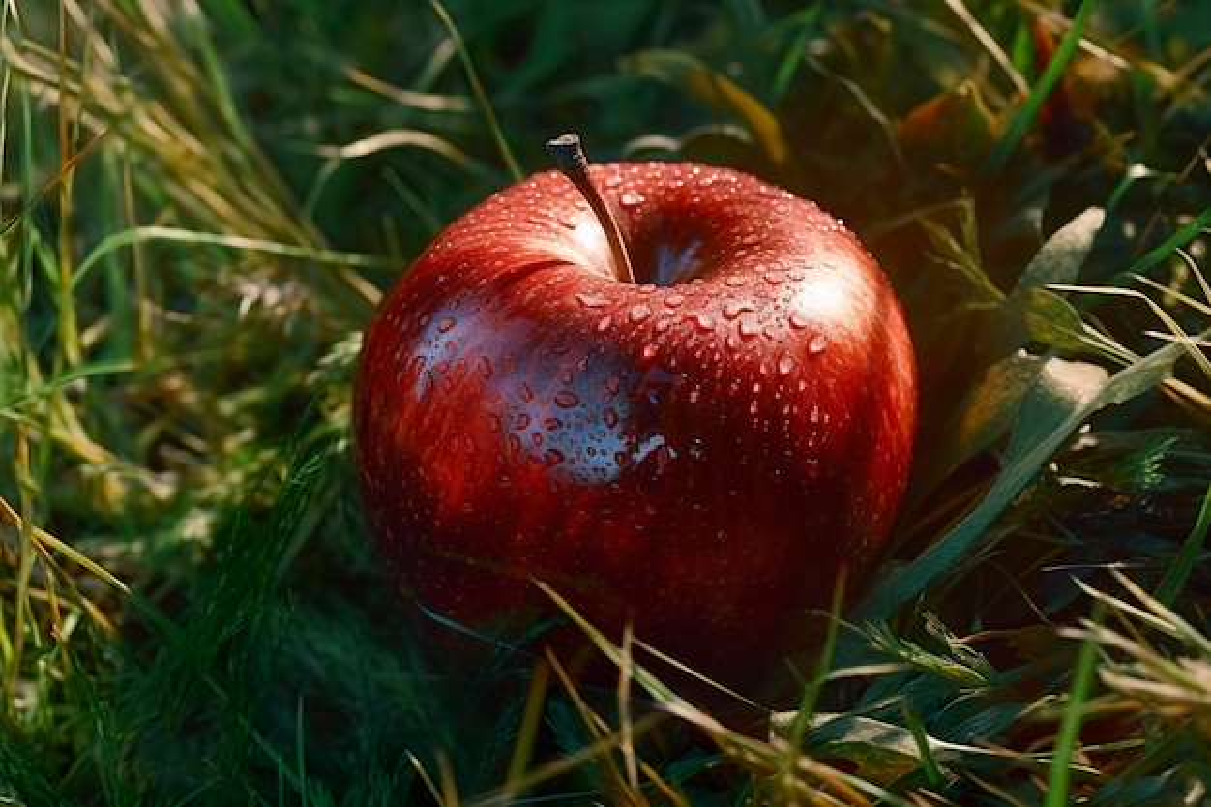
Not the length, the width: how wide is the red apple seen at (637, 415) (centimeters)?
8 centimeters
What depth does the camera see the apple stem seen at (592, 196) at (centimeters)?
30 centimeters
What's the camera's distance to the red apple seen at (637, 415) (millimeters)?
276 millimeters
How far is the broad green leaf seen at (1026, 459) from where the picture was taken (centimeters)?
29 centimeters
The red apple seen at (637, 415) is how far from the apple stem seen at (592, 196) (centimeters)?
4 centimeters
